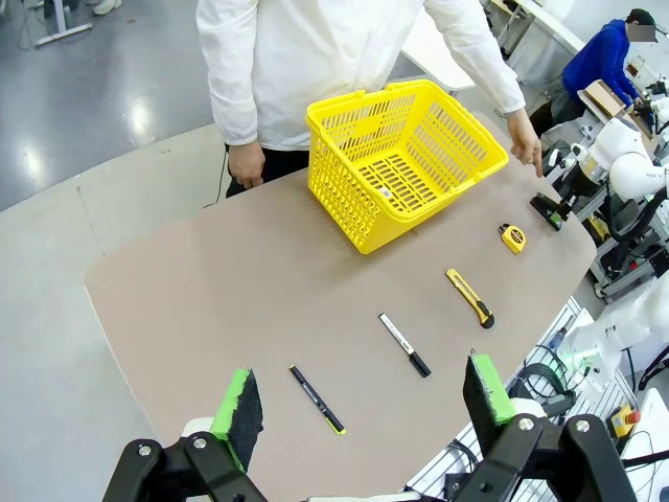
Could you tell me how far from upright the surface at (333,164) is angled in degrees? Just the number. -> 13
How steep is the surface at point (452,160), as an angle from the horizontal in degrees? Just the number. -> 83
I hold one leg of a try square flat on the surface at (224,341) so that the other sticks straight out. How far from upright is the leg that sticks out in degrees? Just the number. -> 0
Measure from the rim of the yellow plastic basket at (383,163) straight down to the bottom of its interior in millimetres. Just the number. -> 182
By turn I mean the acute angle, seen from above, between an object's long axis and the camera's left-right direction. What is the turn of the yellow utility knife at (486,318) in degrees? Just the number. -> 56
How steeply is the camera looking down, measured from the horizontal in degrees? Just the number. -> 56
